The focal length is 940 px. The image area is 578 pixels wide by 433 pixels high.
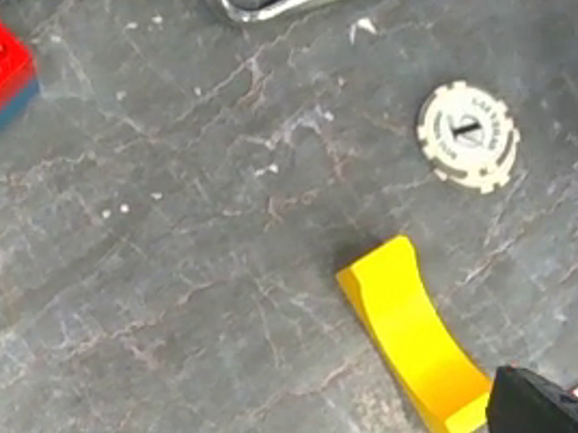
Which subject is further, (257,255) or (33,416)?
(257,255)

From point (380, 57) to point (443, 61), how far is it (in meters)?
0.027

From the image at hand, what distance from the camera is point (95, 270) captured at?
1.159ft

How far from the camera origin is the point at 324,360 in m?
0.363

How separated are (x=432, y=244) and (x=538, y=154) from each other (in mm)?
61

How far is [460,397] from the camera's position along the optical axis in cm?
34.8

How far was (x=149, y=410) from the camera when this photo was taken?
348mm

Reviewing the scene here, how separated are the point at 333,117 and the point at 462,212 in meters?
0.065

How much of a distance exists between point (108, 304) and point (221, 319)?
0.142 ft

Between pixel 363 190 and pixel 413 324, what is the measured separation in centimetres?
5.7

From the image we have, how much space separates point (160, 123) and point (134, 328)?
81 mm

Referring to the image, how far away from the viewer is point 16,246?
349mm

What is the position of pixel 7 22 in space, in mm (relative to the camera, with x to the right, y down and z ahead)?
(-111, -76, 364)

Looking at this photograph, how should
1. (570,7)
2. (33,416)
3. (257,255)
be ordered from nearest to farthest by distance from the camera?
(33,416), (257,255), (570,7)

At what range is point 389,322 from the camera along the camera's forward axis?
35.9 centimetres

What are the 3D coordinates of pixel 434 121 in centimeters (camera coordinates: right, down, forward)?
(5.8, -3.8, 38.5)

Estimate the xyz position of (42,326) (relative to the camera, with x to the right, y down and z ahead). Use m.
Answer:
(-0.093, 0.042, 0.346)

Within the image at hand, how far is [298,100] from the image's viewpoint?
0.380 metres

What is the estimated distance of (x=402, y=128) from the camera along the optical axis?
387 millimetres

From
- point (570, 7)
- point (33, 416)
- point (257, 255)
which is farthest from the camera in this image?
point (570, 7)

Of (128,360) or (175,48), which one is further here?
(175,48)

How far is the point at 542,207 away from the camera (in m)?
0.391

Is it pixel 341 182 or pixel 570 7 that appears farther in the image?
pixel 570 7
